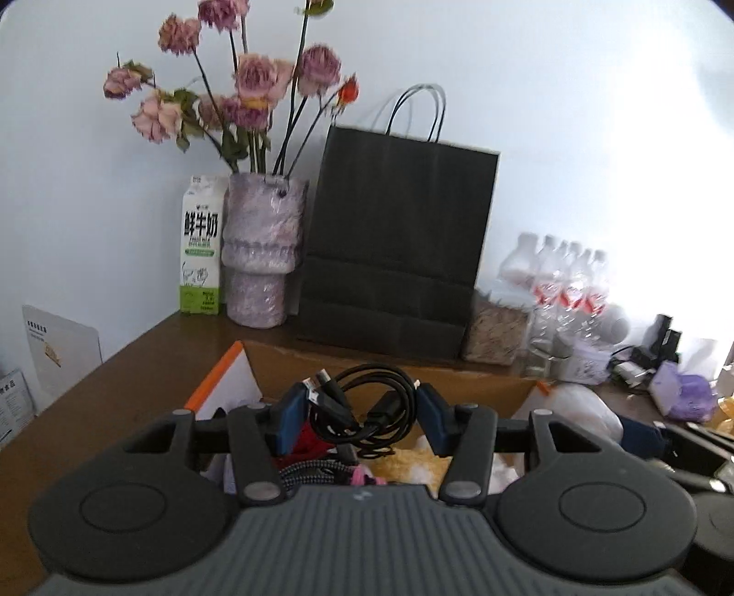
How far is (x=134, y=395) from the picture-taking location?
1.031 feet

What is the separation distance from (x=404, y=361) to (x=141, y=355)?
15.20 inches

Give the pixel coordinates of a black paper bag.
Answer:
[395, 248]

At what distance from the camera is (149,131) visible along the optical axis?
13.55 inches

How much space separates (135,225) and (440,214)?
0.625 metres

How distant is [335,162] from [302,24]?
0.322m

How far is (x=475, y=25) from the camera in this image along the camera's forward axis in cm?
44.9

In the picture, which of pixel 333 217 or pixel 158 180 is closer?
pixel 333 217

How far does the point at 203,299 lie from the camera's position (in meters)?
0.547

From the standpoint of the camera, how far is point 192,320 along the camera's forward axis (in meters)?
0.525

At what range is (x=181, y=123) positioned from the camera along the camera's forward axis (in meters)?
0.389

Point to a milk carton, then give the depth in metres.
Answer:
(201, 248), 0.519 metres

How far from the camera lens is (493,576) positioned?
0.036 meters

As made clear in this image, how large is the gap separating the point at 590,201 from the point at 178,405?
752mm

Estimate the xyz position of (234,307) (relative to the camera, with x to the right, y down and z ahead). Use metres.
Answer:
(-0.215, 0.002, 0.541)

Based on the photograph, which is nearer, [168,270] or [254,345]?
[254,345]

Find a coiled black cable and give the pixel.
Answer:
(367, 408)

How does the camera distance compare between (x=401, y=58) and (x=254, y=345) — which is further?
(x=401, y=58)

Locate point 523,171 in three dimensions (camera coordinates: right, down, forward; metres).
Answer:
(0.291, -0.246, 0.540)

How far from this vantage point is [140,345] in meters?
0.412

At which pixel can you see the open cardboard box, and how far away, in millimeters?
[285,362], 343 millimeters
